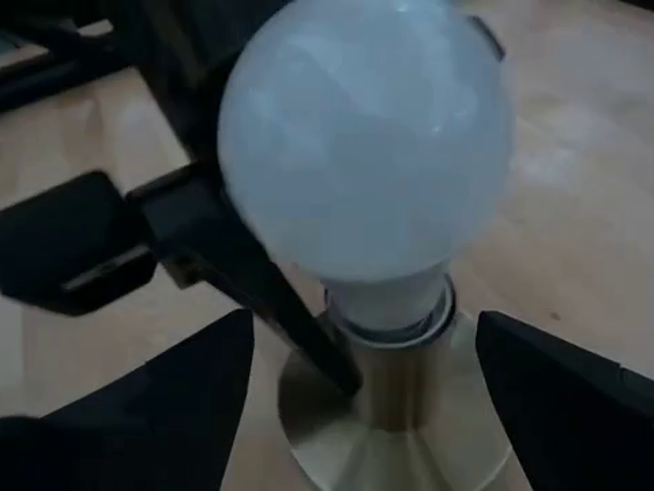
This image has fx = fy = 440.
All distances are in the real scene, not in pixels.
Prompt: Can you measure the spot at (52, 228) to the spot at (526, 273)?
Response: Around 9 in, point to point.

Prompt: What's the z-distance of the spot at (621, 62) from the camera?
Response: Around 15 in.

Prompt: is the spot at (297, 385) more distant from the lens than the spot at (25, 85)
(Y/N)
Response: N

